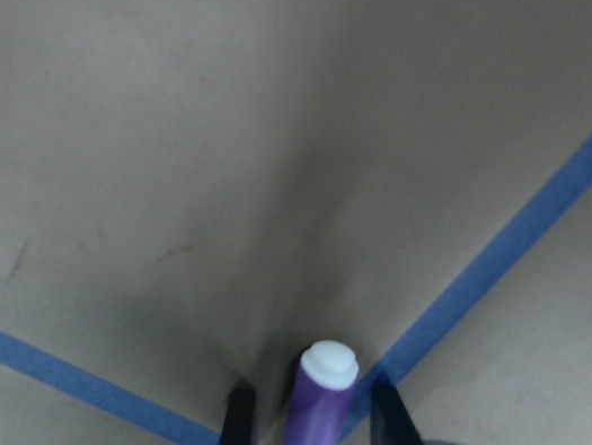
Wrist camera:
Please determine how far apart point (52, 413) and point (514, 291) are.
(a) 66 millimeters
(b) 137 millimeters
(b) 137 millimeters
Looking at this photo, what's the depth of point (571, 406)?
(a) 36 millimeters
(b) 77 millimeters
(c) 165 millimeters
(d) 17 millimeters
(c) 165 millimeters
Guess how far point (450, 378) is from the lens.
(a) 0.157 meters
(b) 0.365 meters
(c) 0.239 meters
(a) 0.157 meters
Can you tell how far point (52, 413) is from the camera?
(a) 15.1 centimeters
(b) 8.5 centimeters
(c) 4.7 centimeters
(a) 15.1 centimeters
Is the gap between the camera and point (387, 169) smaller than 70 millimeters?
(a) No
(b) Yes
(a) No
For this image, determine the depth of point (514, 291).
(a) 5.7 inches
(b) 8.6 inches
(a) 5.7 inches
